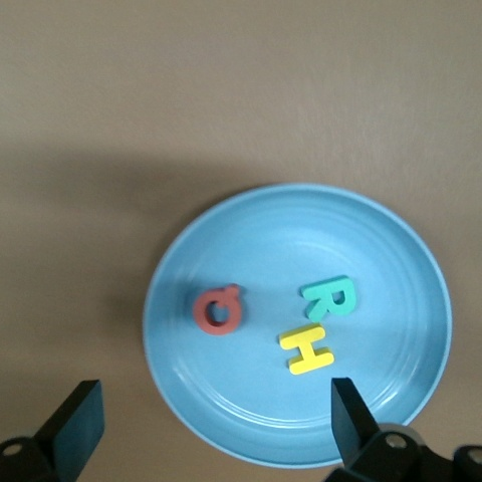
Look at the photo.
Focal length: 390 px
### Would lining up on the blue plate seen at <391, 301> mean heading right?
Yep

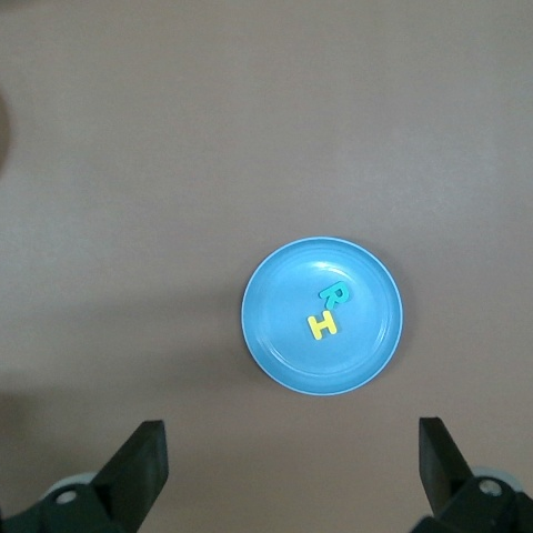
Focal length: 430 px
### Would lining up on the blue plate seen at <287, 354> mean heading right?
Nope

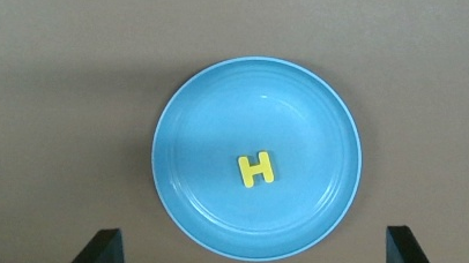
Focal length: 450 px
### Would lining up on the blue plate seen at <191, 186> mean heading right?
Nope

